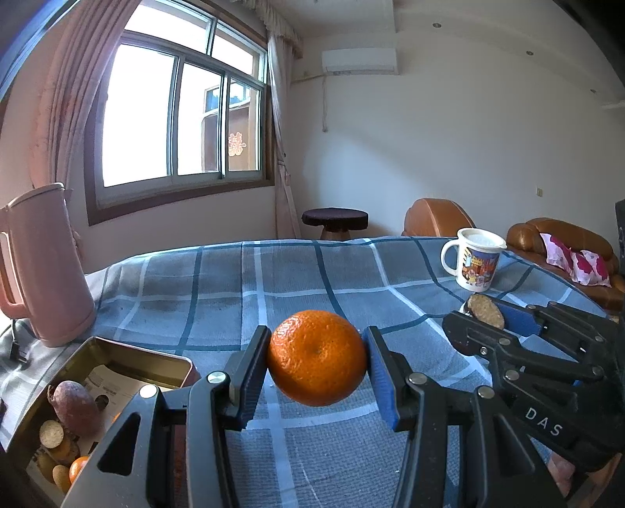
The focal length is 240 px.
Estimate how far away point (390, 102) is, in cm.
192.8
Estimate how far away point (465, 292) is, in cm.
36.6
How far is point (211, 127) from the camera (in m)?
1.471
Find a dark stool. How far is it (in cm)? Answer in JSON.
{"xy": [337, 221], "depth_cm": 203.6}
